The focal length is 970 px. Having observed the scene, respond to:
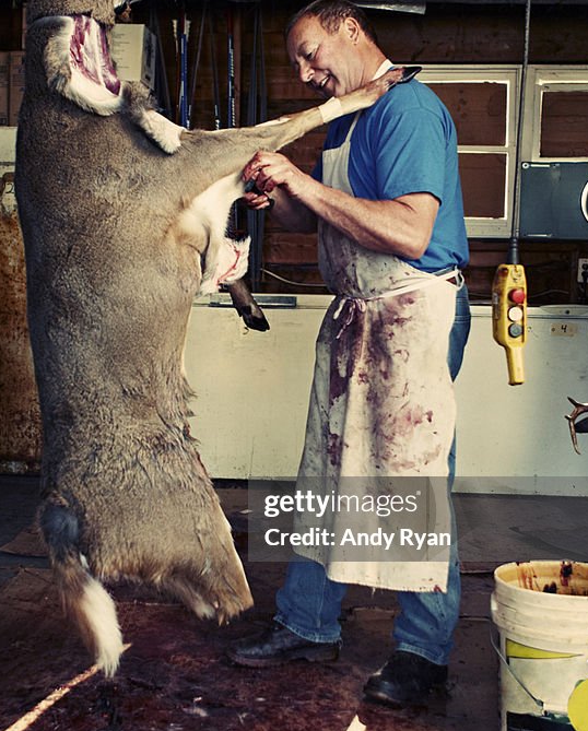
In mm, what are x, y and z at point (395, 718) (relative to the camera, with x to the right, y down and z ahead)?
(283, 994, 2779)

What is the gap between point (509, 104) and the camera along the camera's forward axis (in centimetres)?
639

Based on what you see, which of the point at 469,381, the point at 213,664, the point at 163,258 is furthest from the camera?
the point at 469,381

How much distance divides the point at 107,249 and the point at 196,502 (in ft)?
2.38

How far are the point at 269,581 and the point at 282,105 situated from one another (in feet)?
12.5

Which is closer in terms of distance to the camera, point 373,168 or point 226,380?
point 373,168

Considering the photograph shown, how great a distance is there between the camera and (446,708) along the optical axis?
9.36 ft

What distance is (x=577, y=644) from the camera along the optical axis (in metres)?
2.43

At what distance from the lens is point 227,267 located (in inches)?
113

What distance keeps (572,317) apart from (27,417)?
10.9 ft

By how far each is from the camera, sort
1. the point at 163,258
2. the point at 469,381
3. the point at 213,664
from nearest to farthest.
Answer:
the point at 163,258
the point at 213,664
the point at 469,381

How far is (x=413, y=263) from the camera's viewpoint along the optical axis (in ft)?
9.33

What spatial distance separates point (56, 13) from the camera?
261 cm

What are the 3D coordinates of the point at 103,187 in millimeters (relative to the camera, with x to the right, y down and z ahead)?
(-508, -475, 2544)

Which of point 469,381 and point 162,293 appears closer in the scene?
point 162,293

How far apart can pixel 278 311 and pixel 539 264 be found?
2016 mm

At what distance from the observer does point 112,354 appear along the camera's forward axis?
8.57 feet

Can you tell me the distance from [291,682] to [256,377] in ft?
9.49

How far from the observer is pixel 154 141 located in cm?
255

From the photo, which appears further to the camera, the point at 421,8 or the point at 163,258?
the point at 421,8

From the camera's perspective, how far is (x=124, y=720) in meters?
2.69

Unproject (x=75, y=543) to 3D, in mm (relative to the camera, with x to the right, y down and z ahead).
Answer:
(-592, 483, 2618)

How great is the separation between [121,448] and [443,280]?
1054mm
